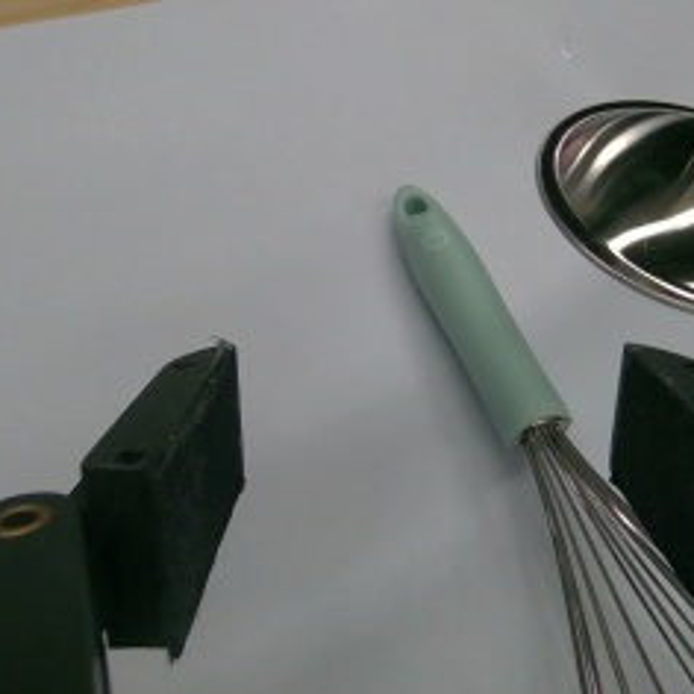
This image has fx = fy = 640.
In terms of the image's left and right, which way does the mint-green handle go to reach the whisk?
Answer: right
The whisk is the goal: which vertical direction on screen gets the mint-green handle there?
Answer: down
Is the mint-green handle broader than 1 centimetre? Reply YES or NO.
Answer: YES
